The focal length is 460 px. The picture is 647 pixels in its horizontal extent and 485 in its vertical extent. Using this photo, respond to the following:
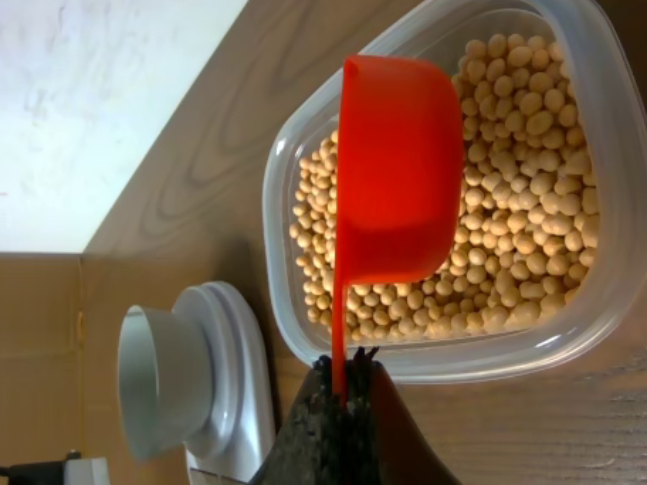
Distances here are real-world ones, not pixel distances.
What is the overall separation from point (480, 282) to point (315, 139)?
0.314ft

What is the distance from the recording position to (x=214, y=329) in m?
0.356

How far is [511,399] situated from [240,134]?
0.319m

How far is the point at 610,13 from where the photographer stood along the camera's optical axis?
0.555 ft

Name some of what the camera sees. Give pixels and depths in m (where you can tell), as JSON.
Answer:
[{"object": "bowl", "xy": [161, 382], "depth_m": 0.321}, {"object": "beans", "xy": [524, 227], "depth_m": 0.151}, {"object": "red scoop", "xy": [396, 163]}]

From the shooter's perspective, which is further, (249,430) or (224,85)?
(224,85)

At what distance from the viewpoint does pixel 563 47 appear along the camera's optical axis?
113mm

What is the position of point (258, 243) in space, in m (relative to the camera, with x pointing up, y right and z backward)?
(-0.001, -0.053, -0.384)

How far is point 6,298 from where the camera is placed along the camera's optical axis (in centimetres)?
99.4

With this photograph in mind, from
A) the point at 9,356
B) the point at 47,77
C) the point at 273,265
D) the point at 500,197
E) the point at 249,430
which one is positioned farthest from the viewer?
the point at 9,356

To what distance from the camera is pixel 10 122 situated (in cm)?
55.2

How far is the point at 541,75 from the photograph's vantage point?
137 millimetres

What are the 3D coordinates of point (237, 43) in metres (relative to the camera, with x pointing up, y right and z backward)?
(0.188, -0.080, -0.432)

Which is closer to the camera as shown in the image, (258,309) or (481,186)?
(481,186)

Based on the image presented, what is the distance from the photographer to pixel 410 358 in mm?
149

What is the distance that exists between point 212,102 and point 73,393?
0.836m

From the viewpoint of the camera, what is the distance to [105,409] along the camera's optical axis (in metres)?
0.832

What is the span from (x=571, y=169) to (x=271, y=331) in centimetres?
27.3
